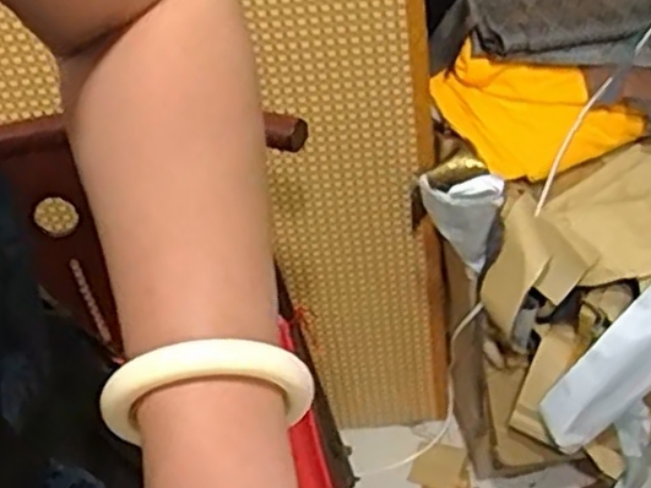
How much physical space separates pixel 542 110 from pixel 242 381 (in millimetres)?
903

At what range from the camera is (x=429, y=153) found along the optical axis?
116.7 centimetres

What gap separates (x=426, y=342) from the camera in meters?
1.411

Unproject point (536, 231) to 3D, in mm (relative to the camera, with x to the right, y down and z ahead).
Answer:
(269, -17, 1096)

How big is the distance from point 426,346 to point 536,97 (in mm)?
472

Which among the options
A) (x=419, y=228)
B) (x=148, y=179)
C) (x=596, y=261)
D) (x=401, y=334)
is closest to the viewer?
(x=148, y=179)

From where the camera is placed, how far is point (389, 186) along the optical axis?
1.199m

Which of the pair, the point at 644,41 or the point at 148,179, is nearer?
the point at 148,179

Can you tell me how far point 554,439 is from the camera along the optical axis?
1.147 metres

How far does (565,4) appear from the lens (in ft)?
3.876

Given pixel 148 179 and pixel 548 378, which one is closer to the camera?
pixel 148 179

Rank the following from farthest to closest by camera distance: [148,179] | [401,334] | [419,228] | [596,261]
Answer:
1. [401,334]
2. [419,228]
3. [596,261]
4. [148,179]

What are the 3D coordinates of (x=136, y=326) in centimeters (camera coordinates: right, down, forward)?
(-7.2, 3.2, 33.5)

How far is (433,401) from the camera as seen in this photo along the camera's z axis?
1.524 meters

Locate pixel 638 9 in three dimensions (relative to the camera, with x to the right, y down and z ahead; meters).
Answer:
(0.424, -0.318, 1.156)

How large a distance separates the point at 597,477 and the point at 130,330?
1227 millimetres

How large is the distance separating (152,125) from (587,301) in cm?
90.3

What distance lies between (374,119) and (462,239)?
0.200 metres

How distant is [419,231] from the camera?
1.260 meters

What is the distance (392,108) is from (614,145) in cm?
30.6

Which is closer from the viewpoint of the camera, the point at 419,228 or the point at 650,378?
the point at 650,378

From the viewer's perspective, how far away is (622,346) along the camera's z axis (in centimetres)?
107.0

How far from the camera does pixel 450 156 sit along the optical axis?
1.148 m
